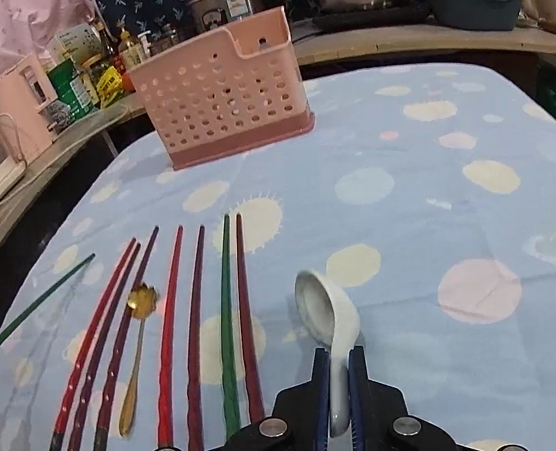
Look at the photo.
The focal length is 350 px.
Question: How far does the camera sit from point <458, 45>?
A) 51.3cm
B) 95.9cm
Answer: A

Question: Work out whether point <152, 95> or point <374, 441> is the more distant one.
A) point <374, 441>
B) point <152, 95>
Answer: B

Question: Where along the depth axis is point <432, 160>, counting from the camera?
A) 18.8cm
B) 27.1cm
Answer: B

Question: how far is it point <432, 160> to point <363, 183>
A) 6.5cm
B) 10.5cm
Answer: A

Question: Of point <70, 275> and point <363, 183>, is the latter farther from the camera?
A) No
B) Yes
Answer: A

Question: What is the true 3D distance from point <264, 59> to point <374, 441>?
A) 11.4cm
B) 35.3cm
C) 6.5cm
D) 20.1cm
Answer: B

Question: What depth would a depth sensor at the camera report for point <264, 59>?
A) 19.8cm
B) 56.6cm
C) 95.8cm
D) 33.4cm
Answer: D

